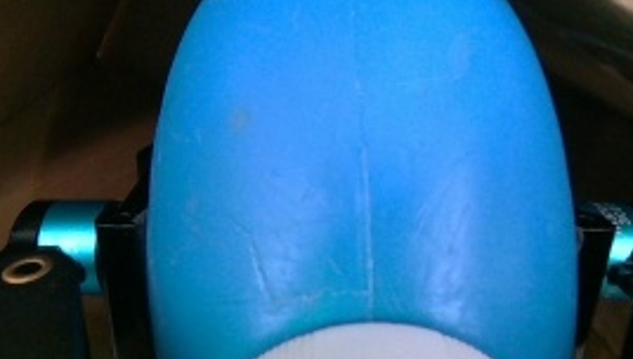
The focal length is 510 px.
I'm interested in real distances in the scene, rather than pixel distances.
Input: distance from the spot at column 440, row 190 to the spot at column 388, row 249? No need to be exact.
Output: Approximately 1 cm.
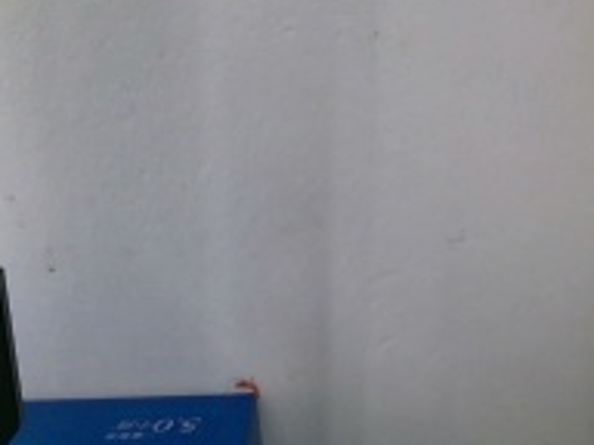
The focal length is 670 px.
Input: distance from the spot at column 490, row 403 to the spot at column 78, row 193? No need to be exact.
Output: Approximately 19 cm.
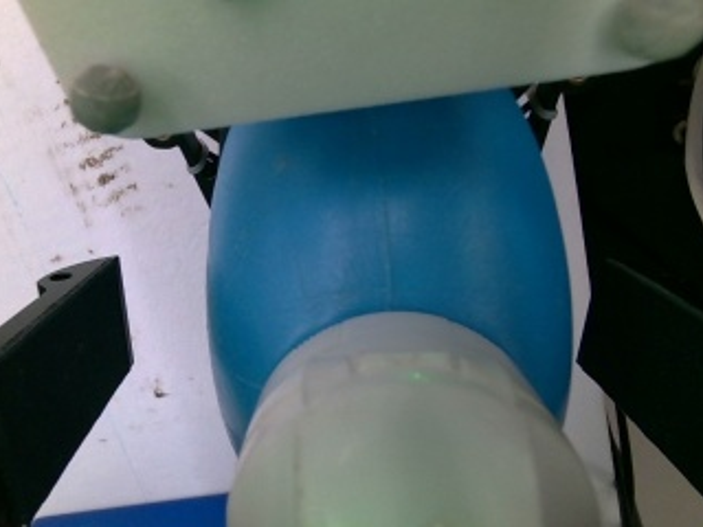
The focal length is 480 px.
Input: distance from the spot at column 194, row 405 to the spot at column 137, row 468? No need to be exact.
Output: Approximately 7 cm.
